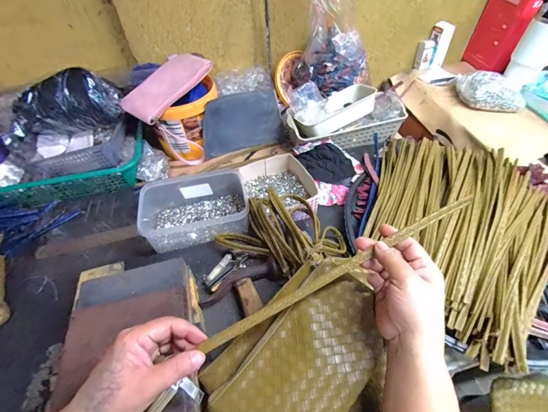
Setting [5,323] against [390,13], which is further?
[390,13]

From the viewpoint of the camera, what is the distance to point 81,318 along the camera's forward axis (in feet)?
1.17

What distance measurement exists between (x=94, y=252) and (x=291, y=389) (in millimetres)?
461

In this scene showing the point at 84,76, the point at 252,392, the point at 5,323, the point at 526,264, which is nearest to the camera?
the point at 252,392

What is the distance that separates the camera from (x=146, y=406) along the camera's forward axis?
0.785ft

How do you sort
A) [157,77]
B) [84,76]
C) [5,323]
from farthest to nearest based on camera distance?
[157,77]
[84,76]
[5,323]

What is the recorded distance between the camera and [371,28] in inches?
32.93

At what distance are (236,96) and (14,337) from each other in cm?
64.3

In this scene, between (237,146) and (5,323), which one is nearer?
(5,323)

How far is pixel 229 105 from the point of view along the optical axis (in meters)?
0.73

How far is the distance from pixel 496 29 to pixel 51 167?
119.9cm

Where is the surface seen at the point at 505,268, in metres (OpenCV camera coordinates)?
(0.336, 0.090, 0.418)

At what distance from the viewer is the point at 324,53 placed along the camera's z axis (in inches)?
28.97

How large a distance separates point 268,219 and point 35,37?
2.661 feet

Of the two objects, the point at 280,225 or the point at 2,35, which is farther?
the point at 2,35

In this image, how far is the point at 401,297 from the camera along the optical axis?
0.26 meters

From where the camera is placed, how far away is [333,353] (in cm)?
30.5

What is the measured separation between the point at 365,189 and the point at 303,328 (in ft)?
1.19

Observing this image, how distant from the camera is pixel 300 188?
62.1 cm

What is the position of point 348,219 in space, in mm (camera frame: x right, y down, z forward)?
(142, 25, 552)

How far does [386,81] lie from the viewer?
3.137 ft

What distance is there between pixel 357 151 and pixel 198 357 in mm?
639

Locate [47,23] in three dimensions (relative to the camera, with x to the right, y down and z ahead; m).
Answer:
(-0.567, -0.457, 0.722)
